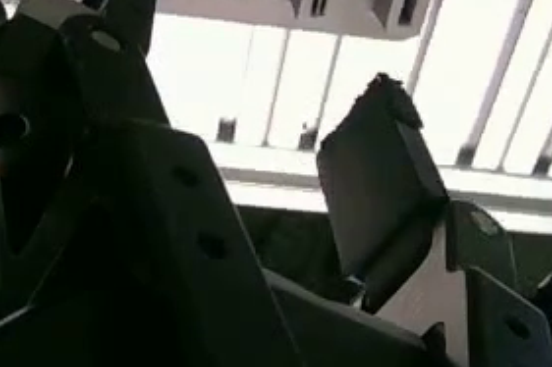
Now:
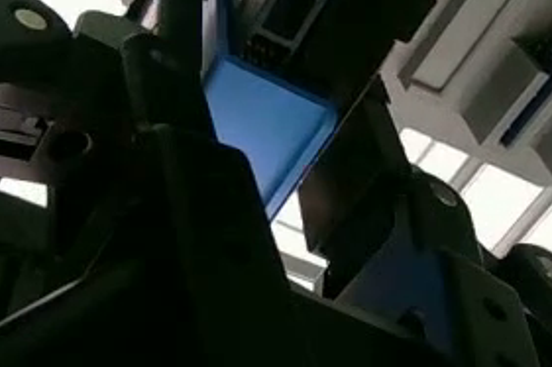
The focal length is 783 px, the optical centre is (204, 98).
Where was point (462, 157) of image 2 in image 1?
[321, 37]
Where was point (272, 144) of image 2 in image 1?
out of view
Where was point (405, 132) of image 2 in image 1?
[258, 30]
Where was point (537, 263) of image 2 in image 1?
on the gripper
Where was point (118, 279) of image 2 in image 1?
on the gripper
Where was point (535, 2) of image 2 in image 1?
out of view
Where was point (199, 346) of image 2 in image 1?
on the gripper
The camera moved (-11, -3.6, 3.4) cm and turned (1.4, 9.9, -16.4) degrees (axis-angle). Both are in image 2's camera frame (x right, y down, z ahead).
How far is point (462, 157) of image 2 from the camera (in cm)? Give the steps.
Same point in image 1: (321, 37)
Lens distortion: small
With the camera's turn undone = (321, 37) rotated by (-1.4, -9.9, 16.4) degrees = (196, 73)
Disparity in x = 196 - 462 = -266 px
Pixels from centre = 196 - 204 = -8 px
Depth = (focal length · move right - pixels from centre · move ahead) / disparity = (783 · (-11) - (-8) · 3.4) / (-266) = (-8613 - (-27.2)) / (-266) = -8585.8 / (-266) = 32.3 cm
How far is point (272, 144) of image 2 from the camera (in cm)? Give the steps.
Same point in image 1: out of view, so can't triangulate
Depth ≈ 12.2 cm
